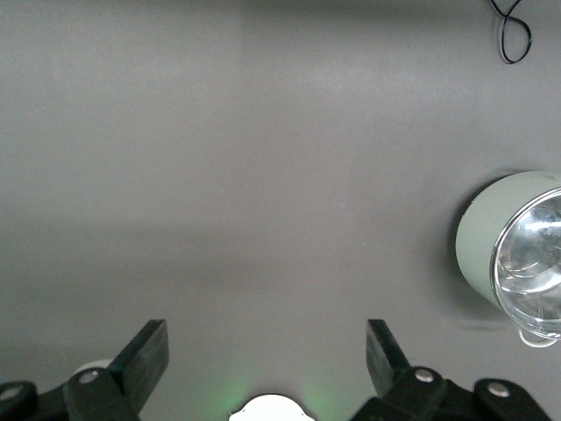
(1) Depth of the spot at pixel [486, 402] from the viewer?
(1) 0.258 metres
(2) 0.091 metres
(3) 0.153 metres
(4) 0.434 metres
Solution: (2) 0.091 metres
(2) Depth of the spot at pixel [111, 164] from the viewer?
(1) 0.605 metres
(2) 1.286 metres
Solution: (1) 0.605 metres
(3) Depth of the spot at pixel [365, 205] from the viewer?
(1) 0.615 metres
(2) 0.993 metres
Solution: (1) 0.615 metres
